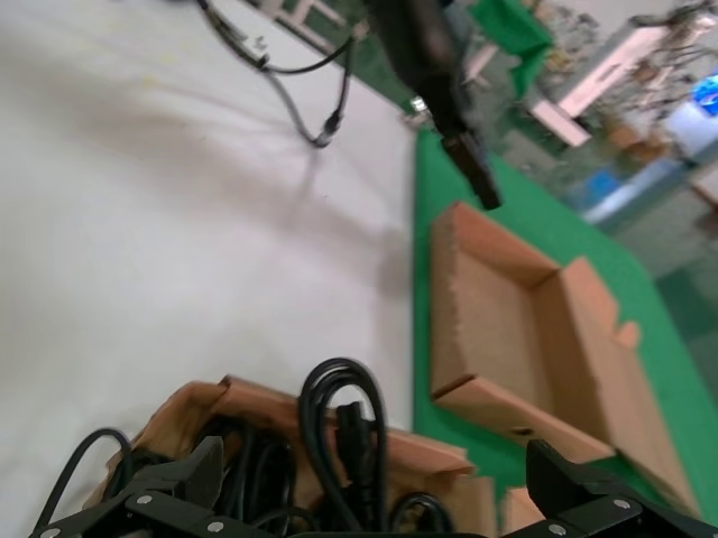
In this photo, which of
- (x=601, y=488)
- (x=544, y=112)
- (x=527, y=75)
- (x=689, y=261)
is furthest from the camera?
(x=544, y=112)

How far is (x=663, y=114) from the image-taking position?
5.889 m

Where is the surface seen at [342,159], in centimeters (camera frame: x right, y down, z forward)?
(-2.4, -14.5, 57.3)

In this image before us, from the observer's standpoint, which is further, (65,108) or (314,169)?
(314,169)

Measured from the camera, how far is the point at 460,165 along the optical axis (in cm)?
41.7

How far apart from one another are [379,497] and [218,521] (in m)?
0.182

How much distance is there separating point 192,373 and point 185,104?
30.9 centimetres

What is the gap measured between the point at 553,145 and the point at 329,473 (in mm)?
5486

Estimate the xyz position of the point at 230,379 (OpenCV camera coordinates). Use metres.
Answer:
(-0.075, 0.062, 0.250)

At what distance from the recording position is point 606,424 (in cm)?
41.4

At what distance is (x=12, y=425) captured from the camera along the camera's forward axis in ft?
0.744

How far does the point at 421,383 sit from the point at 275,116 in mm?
371

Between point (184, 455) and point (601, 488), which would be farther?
point (184, 455)

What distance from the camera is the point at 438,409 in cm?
37.6

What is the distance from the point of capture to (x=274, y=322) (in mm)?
357

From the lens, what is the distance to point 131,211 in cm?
34.7

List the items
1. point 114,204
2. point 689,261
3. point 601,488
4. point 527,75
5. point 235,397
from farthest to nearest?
point 689,261 → point 527,75 → point 114,204 → point 235,397 → point 601,488

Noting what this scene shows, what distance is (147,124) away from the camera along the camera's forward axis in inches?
16.38

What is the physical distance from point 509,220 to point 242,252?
0.474 m

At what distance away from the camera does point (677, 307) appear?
3.328m

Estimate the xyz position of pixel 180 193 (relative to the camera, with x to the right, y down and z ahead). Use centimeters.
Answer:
(-16.0, -6.9, 38.7)

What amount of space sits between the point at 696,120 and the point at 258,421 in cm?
751.6
